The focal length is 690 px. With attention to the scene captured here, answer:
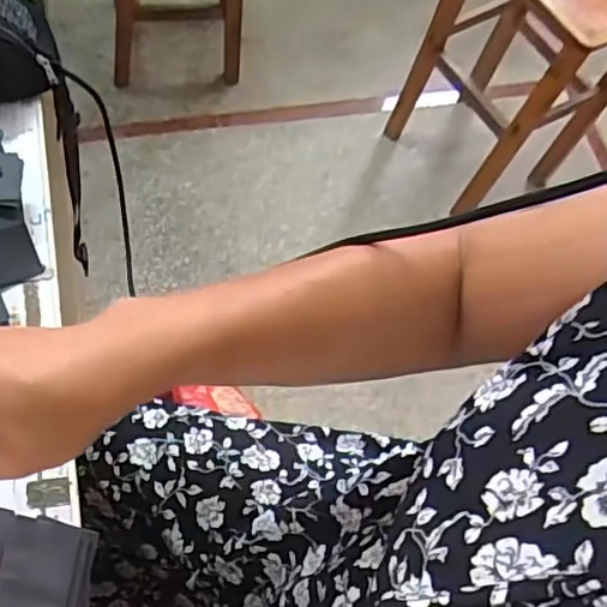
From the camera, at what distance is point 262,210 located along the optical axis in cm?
162.5

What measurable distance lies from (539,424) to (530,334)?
15.0cm

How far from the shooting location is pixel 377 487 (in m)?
0.469

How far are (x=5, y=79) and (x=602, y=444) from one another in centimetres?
58.6

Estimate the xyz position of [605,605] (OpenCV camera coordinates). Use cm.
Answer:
(9.3, 9.7, 22.9)

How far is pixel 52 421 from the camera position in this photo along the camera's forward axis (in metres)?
0.273

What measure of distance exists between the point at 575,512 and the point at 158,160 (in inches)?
59.70

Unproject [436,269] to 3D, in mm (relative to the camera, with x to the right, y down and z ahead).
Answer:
(66, -13, 408)

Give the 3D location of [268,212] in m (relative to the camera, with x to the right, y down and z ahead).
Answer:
(-0.096, -0.185, 1.623)

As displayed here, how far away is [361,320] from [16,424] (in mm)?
196

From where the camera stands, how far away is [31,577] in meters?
0.389

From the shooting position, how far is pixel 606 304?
1.031 feet

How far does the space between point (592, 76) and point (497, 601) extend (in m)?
1.391

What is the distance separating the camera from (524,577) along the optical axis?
0.838 feet

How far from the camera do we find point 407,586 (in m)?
0.289

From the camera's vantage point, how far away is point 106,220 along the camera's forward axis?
1.518 meters

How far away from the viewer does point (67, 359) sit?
0.922ft
